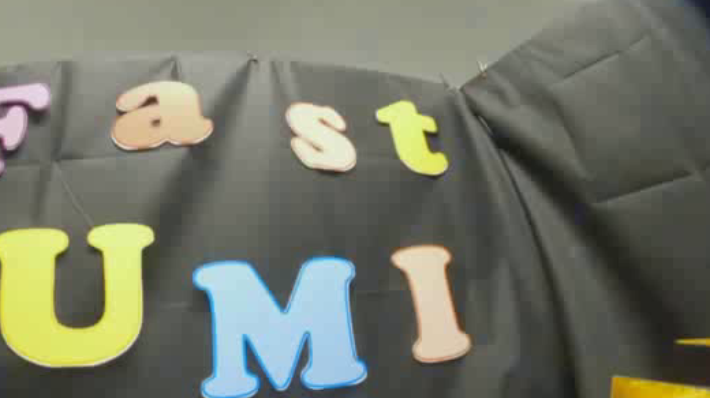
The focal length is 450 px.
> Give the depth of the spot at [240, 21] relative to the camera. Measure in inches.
104 in.
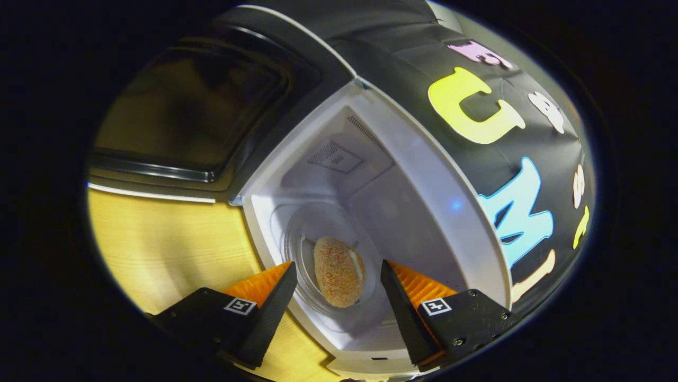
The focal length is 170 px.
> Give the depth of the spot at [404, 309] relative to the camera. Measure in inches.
3 in.
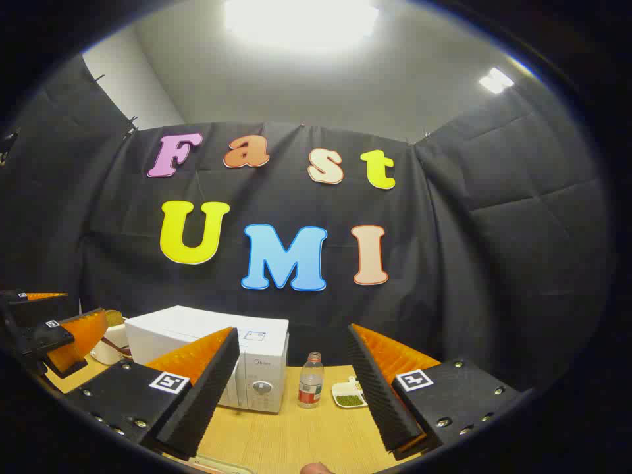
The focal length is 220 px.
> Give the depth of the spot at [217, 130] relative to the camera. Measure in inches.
40 in.
